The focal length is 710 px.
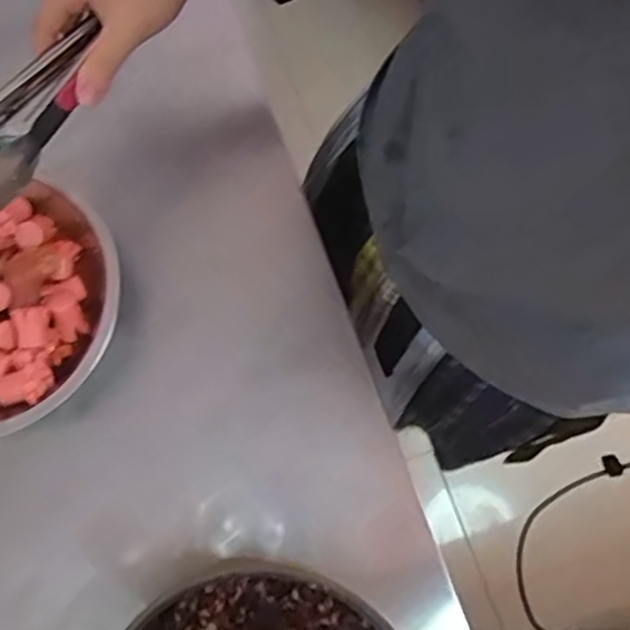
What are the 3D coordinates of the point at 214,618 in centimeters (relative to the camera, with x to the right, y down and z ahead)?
(-6.5, 18.8, 45.7)

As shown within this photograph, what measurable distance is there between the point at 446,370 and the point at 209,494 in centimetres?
21.4

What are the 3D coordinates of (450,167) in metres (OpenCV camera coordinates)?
(0.075, -0.085, 0.407)

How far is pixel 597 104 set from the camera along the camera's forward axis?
261 millimetres

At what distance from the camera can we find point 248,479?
1.791 ft

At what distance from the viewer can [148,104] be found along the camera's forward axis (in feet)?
2.037

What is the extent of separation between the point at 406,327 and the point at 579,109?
335 millimetres

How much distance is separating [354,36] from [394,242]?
28.1cm

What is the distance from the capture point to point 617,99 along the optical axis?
25.1 cm

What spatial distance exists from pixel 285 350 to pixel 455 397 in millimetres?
170

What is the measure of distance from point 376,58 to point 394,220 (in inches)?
10.40

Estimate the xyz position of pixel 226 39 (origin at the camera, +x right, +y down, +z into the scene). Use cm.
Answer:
(-8.2, -25.2, 63.0)

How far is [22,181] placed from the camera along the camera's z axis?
43.0cm

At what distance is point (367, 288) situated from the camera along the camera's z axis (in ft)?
2.184

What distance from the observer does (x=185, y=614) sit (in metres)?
0.456

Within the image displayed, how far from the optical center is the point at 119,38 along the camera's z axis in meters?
0.437

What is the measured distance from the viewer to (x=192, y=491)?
1.749 ft
